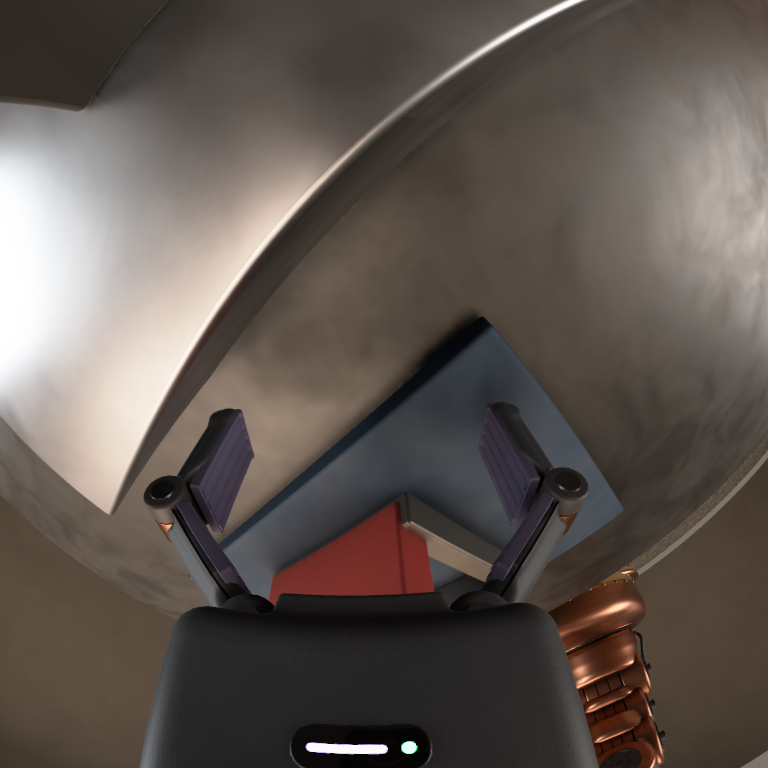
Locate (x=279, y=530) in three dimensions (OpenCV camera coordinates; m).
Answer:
(-0.063, 0.088, 0.185)

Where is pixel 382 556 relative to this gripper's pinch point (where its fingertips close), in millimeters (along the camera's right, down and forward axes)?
(7, 61, 9)

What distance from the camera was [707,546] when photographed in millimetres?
1860

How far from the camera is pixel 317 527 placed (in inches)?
7.24

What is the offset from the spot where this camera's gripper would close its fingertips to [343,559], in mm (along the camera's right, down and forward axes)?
(-14, 74, 28)

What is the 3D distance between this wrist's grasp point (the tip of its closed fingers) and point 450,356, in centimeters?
4.7

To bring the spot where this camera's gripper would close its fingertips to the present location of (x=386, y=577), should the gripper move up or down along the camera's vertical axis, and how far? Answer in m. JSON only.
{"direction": "down", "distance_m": 0.066}

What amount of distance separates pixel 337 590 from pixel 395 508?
53mm

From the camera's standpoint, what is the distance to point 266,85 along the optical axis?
0.031 meters

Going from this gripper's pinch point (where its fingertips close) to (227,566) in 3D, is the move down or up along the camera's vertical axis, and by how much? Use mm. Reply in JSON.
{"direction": "down", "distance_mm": 24}

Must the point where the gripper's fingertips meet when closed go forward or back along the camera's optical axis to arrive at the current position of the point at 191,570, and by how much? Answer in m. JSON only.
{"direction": "back", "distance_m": 0.064}

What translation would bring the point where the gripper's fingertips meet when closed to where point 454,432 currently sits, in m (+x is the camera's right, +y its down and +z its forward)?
(0.040, 0.004, 0.019)

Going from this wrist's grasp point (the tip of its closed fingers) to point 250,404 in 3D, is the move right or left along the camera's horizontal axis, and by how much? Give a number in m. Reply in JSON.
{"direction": "left", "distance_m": 0.058}

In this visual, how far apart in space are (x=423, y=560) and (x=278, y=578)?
4.47 inches

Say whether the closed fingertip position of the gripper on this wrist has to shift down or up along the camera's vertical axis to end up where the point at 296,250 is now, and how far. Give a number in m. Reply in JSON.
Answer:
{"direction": "up", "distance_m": 0.050}

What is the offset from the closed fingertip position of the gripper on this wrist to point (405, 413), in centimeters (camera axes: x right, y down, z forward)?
(1.7, -0.6, 1.2)

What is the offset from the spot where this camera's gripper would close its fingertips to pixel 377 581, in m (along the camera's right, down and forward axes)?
(0.005, 0.069, 0.000)

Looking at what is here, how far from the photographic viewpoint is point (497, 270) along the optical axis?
133 mm

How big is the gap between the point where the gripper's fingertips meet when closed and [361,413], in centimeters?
3.0

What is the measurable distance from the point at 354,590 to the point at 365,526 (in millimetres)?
37
